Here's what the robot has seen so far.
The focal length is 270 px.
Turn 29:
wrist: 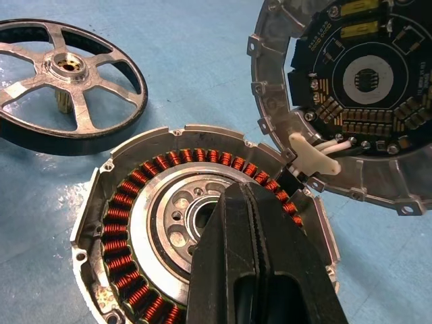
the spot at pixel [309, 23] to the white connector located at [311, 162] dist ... 5 cm
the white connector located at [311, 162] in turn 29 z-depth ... 11 cm
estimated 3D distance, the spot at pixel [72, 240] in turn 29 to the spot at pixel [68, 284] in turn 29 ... 4 cm
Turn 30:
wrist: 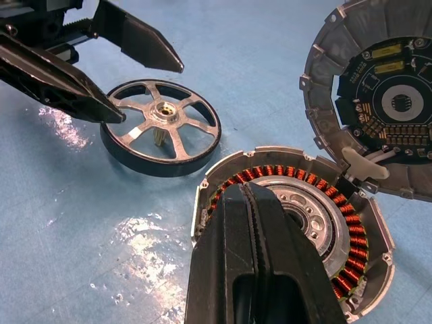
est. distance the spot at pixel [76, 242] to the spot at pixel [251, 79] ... 22 cm
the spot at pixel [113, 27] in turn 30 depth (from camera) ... 20 cm
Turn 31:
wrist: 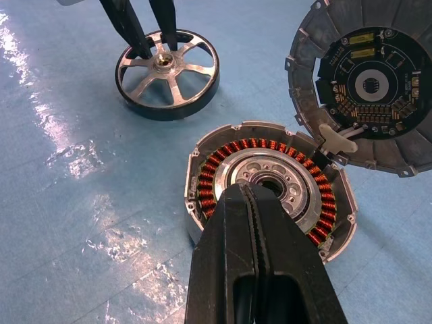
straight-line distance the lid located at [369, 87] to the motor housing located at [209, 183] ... 10 cm
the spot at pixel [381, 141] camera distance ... 14 cm
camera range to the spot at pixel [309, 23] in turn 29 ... 9 cm
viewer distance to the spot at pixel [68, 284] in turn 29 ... 11 cm
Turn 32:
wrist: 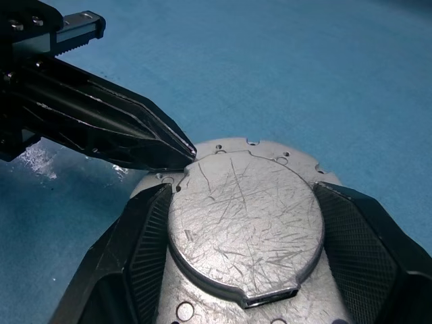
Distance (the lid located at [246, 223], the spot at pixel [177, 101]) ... 14 cm
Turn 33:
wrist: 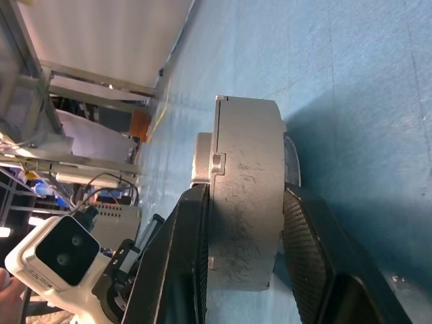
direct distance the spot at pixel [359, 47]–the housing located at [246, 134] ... 6 cm
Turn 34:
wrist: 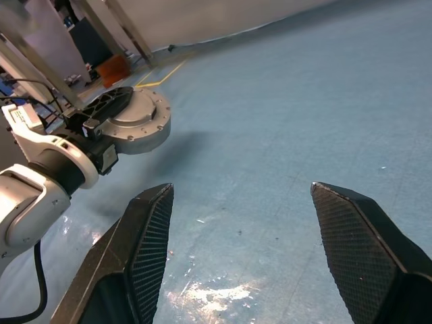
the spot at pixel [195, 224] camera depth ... 26 cm
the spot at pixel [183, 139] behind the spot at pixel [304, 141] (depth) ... 13 cm
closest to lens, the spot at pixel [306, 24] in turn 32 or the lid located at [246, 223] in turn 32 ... the lid located at [246, 223] in turn 32
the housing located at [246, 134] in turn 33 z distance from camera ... 10 cm
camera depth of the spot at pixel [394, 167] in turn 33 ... 9 cm
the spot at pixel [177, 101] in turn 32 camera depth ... 21 cm
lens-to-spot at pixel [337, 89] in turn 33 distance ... 12 cm
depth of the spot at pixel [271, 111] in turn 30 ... 24 cm
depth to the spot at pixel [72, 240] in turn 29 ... 8 cm
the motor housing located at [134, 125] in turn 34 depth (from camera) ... 30 cm
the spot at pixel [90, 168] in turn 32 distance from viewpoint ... 15 cm
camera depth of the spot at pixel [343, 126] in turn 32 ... 19 cm
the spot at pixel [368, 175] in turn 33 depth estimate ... 10 cm
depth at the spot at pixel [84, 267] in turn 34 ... 6 cm
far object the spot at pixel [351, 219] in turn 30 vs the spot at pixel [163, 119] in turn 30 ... the spot at pixel [163, 119] in turn 30
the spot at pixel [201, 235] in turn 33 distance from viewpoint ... 7 cm
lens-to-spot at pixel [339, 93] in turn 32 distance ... 22 cm
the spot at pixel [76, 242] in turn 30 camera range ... 15 cm
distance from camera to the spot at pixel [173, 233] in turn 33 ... 7 cm
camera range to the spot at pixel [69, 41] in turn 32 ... 12 cm
